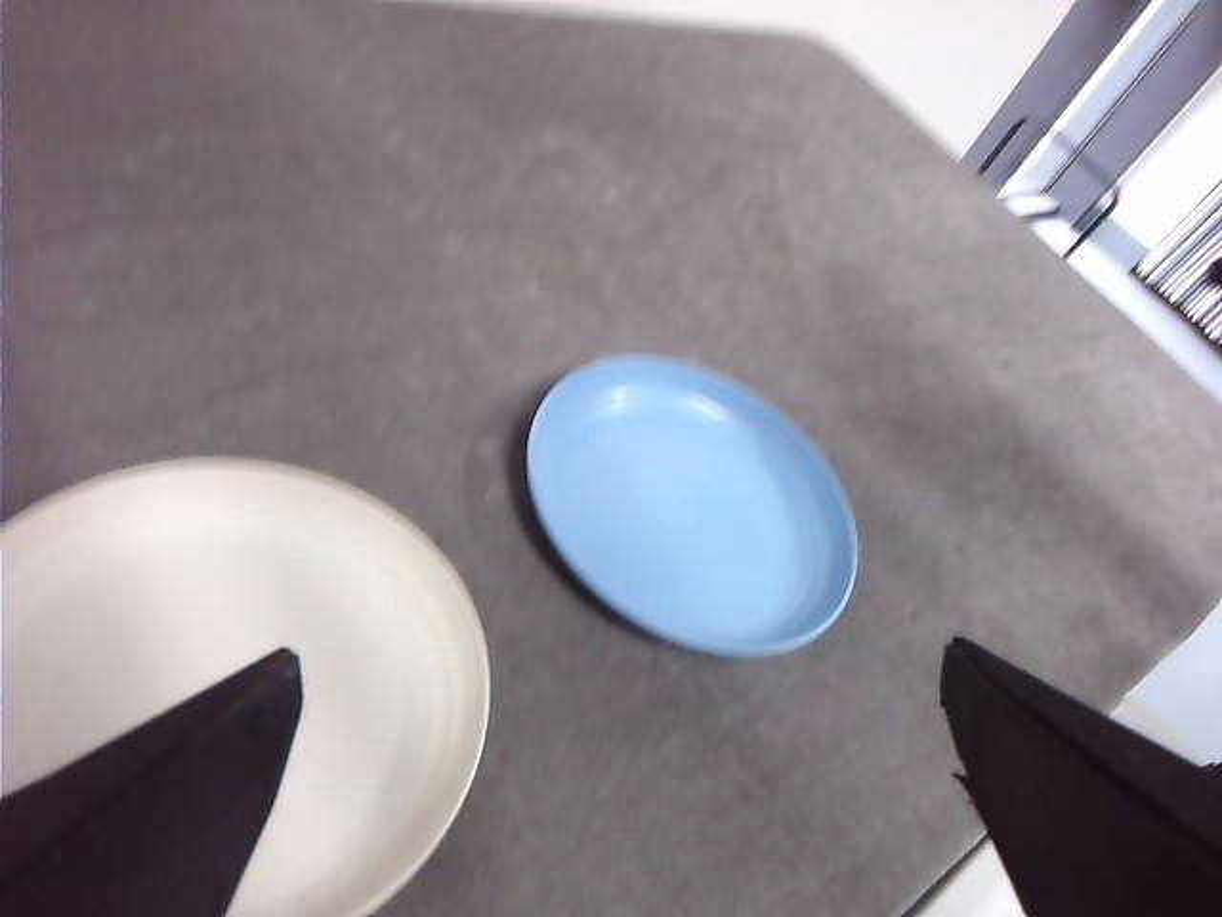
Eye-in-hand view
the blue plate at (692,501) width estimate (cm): 20.0
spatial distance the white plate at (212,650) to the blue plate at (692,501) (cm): 26.2
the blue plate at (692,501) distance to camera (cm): 50.6
